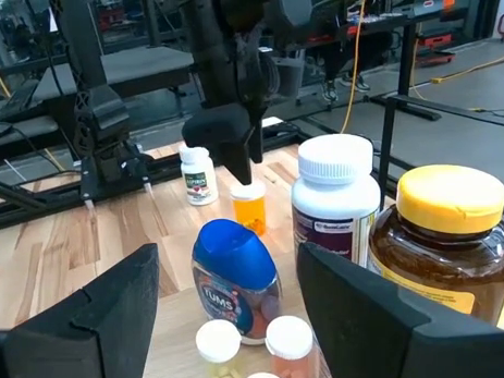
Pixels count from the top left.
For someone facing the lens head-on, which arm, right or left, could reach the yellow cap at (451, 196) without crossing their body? left
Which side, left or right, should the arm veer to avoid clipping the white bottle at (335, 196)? left
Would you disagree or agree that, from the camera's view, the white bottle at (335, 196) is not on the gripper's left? agree
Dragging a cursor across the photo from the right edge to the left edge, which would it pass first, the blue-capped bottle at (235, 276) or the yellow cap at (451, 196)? the yellow cap
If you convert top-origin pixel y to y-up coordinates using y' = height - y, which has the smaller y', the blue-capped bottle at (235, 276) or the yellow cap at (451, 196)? the blue-capped bottle
